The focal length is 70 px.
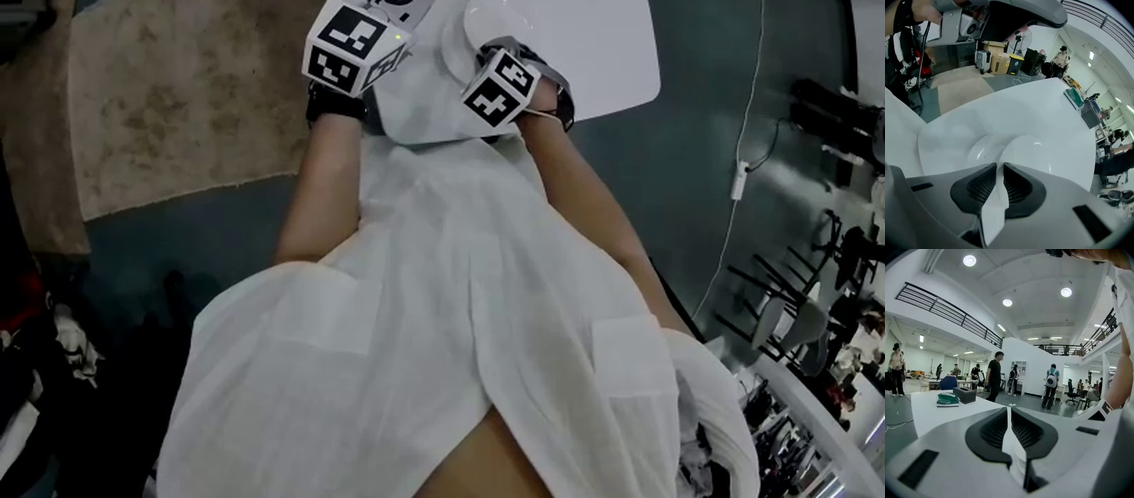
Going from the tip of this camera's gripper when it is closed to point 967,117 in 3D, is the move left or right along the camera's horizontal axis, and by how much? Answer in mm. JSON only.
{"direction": "left", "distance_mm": 83}

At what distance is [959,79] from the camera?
1200 mm

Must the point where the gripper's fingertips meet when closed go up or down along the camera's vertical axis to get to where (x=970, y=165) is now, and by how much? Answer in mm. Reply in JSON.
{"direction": "down", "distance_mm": 29}

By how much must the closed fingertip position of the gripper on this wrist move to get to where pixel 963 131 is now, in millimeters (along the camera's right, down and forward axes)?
(-83, -40, 41)

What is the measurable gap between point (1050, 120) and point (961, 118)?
0.292 m

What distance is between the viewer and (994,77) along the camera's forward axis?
155.0 centimetres

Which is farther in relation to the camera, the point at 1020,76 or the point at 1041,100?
the point at 1020,76

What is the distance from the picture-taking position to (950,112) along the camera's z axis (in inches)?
5.97

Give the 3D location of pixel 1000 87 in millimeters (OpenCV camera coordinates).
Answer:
(-167, -790, 1448)

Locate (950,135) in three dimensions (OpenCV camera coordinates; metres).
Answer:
(-0.130, 0.024, 0.130)

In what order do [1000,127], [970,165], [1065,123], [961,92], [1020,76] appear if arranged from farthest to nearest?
[1020,76], [961,92], [1065,123], [1000,127], [970,165]

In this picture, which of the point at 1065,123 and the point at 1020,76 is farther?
the point at 1020,76

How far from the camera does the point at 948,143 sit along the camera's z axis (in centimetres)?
12.1

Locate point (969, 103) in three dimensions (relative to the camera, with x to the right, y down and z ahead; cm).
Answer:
(-10.9, -5.9, 18.2)

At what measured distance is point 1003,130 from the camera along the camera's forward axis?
0.581 ft

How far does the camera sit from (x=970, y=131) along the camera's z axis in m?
0.151

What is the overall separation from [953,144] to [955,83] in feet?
5.274

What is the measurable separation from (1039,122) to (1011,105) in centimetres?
10.6

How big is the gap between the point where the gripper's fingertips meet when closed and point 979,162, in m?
0.045

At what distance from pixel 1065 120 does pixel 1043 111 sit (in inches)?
5.70

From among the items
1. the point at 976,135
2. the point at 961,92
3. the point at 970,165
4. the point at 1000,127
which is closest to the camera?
the point at 970,165

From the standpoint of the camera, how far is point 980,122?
6.61 inches

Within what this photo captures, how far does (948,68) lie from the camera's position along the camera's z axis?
122.8cm

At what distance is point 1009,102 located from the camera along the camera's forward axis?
23.0cm

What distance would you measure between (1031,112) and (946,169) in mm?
272

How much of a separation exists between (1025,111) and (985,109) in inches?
5.01

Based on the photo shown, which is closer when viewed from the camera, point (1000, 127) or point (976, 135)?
point (976, 135)
